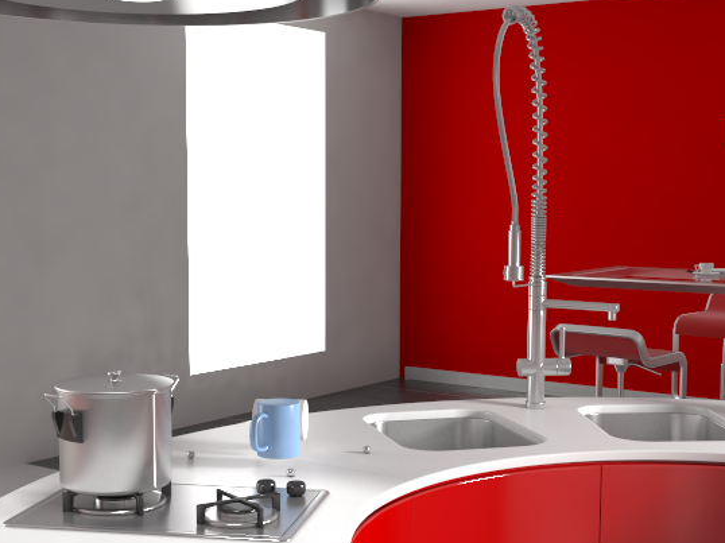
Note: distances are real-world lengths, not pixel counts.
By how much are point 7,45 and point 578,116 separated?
371 centimetres

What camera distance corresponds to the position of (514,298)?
26.9ft

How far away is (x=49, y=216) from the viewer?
20.0 feet

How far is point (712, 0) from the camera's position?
729 centimetres

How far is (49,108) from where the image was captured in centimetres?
607

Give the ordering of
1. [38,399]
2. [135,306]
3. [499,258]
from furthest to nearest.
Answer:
[499,258]
[135,306]
[38,399]

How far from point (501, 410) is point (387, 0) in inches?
215

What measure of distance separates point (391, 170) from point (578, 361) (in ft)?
6.30

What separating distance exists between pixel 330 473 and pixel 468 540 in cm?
31

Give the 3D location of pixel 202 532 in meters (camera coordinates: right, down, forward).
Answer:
(-0.24, 0.39, 1.77)

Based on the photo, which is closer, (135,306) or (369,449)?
(369,449)

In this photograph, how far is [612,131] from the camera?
7.71 metres

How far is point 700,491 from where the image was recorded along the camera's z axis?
236 centimetres

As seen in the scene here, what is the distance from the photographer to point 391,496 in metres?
2.05

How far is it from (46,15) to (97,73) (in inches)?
181

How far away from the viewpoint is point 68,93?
616cm

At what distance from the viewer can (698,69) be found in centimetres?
736

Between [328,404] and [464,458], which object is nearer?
[464,458]

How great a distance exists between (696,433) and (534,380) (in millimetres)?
417

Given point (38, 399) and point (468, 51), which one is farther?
point (468, 51)

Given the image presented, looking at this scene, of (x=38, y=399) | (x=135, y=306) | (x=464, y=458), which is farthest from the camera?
(x=135, y=306)

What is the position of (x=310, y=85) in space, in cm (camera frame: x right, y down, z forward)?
(-34, -123, 798)

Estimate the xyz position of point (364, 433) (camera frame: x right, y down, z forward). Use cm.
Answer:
(0, 34, 252)
